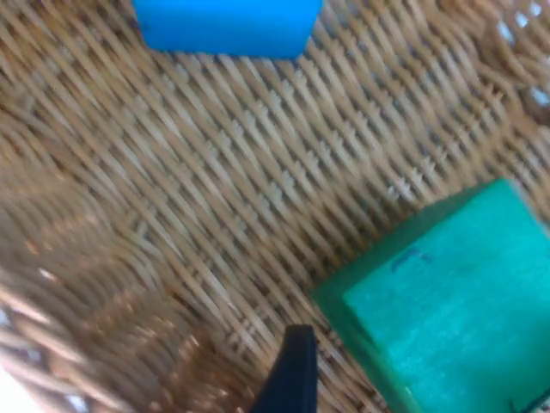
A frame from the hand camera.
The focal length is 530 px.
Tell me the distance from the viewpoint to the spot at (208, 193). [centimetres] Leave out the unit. 16.9
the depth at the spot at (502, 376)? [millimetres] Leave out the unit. 123
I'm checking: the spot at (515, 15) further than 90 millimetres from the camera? Yep
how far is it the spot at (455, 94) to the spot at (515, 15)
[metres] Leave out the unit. 0.030
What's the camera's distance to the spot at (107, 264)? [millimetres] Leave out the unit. 147
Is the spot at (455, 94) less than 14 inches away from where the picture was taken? Yep
